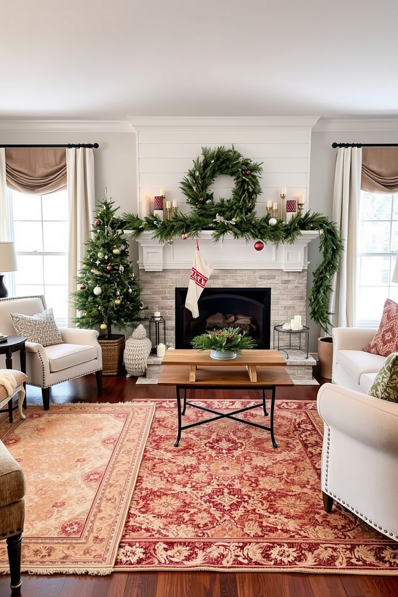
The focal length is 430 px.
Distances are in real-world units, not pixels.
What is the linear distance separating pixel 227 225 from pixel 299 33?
2.12 m

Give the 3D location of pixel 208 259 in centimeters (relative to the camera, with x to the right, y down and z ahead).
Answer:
(10, -44, 491)

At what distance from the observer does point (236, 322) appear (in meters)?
5.10

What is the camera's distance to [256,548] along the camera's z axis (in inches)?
80.2

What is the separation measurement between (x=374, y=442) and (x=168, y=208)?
350 centimetres

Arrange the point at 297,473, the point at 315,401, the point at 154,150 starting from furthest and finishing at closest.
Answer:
the point at 154,150 → the point at 315,401 → the point at 297,473

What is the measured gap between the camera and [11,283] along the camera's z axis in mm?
5281

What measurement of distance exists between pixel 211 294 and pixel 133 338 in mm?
1052

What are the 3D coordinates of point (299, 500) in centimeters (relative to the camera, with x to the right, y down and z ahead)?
(56, 114, 242)

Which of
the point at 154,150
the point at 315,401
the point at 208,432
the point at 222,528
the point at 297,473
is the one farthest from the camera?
the point at 154,150

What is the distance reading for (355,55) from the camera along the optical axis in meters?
3.12

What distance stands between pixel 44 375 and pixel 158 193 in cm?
236

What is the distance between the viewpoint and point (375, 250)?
17.0 feet

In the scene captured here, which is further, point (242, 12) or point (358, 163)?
point (358, 163)

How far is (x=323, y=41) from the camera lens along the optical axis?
289 centimetres

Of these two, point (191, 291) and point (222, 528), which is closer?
point (222, 528)

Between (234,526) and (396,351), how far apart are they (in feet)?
6.55

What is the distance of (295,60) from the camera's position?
3.22 meters

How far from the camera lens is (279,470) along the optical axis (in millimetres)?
2729

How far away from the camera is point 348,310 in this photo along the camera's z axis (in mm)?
5020

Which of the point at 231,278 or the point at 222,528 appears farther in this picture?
the point at 231,278

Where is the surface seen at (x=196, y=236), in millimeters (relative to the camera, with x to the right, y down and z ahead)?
(-24, -686, 4723)

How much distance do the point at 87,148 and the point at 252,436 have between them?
369cm
